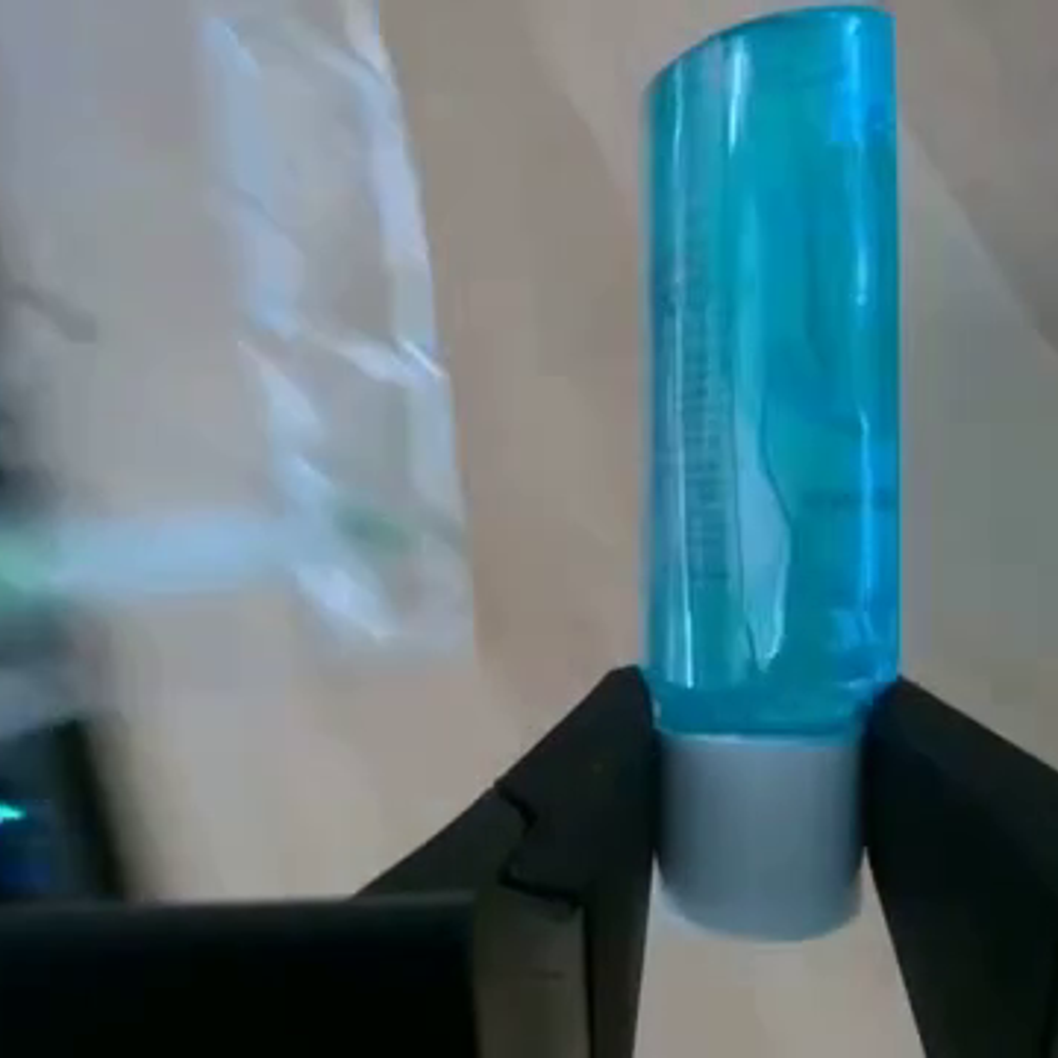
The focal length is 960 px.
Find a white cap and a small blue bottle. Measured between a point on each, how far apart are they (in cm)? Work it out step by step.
White cap: pixel (762, 836), depth ≈ 9.3 cm
Small blue bottle: pixel (768, 671), depth ≈ 9.1 cm
Difference in the image plane ≈ 1.6 cm
Depth difference = 9.3 − 9.1 = 0.2 cm
Straight-line distance = √(difference in the image plane² + depth difference²) = √(1.6² + 0.2²) = 1.6 cm
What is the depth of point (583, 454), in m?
0.188
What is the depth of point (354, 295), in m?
0.234
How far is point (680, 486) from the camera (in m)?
0.095
